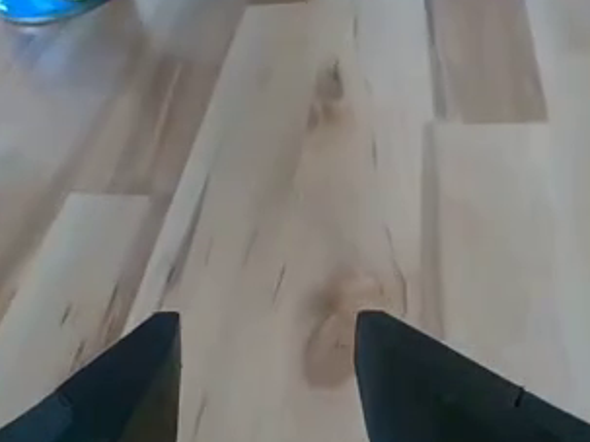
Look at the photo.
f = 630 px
* **the spot at pixel <462, 14> depth from viewpoint:** 11.8 inches
* **which farther the spot at pixel <396, 267> vs the spot at pixel <199, 115>:** the spot at pixel <199, 115>
* **the spot at pixel <328, 59> distance from viewpoint:** 11.2 inches
